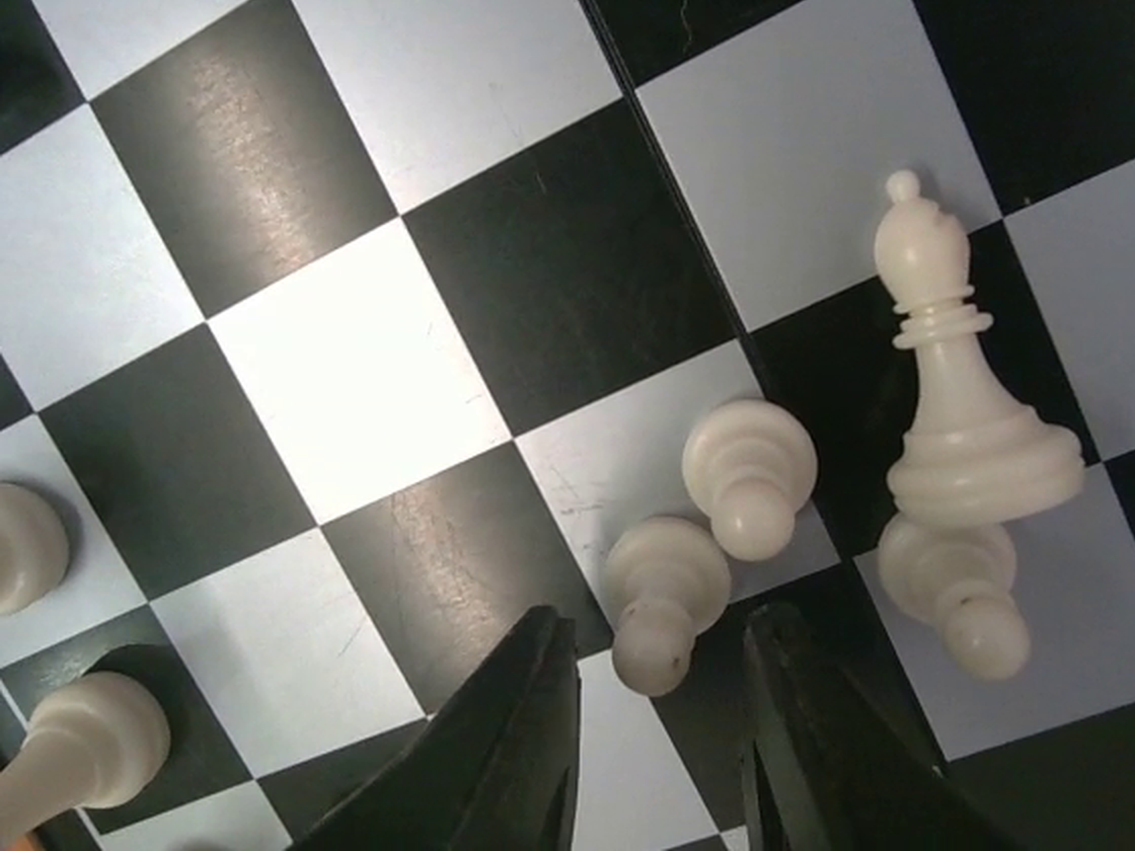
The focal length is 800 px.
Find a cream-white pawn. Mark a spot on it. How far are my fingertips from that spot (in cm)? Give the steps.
Where the fingertips would meet: pixel (658, 644), depth ≈ 9.5 cm
Cream-white pawn: pixel (96, 744), depth ≈ 11.0 cm
Ahead = object depth - fingertip depth = 11.0 - 9.5 = 1.5 cm
Right of the fingertips ≈ -7.9 cm
Down from the fingertips ≈ 2.0 cm
Total distance = √(ahead² + right² + down²) = √(1.5² + (-7.9)² + 2.0²) = 8.3 cm
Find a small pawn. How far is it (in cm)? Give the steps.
Location: (663, 568)
Edges: (605, 573), (701, 629)
Size in pixels = √((701 - 605)² + (629 - 573)²) = 111 px
Real size ≈ 1.3 cm
Depth = focal length × real size / size in pixels = 800 × 1.3 / 111 = 9.4 cm
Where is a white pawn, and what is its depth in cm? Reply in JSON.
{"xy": [947, 578], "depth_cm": 8.6}
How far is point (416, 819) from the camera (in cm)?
5.1
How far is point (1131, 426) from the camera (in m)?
0.09
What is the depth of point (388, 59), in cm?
9.6
